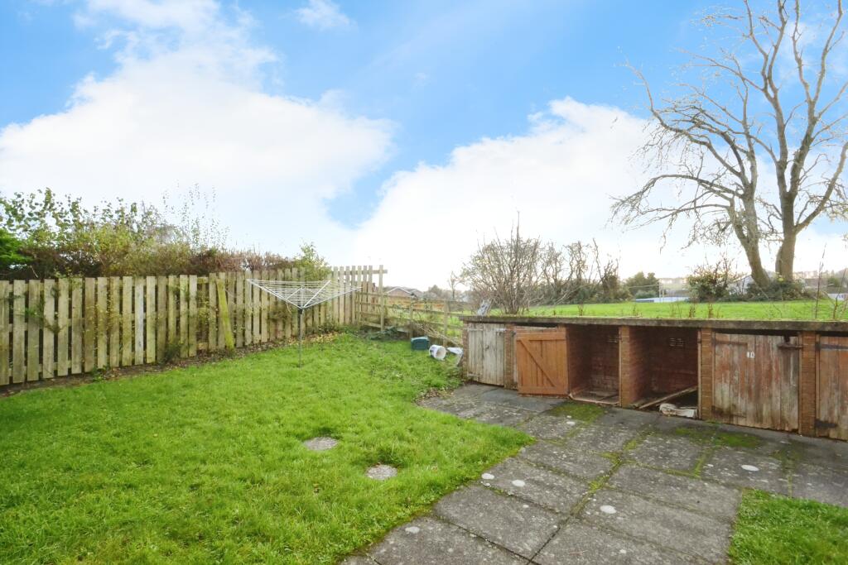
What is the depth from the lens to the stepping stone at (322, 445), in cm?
388.0
